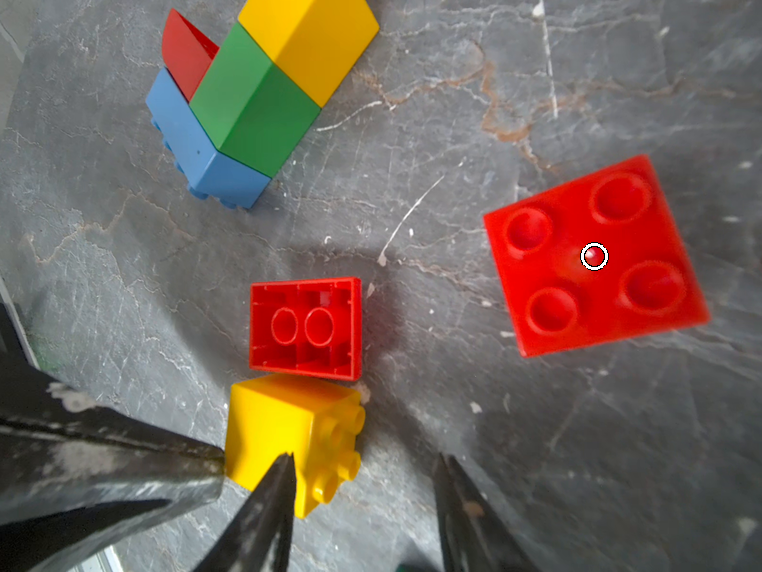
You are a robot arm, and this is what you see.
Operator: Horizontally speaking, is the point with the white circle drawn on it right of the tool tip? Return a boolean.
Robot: True
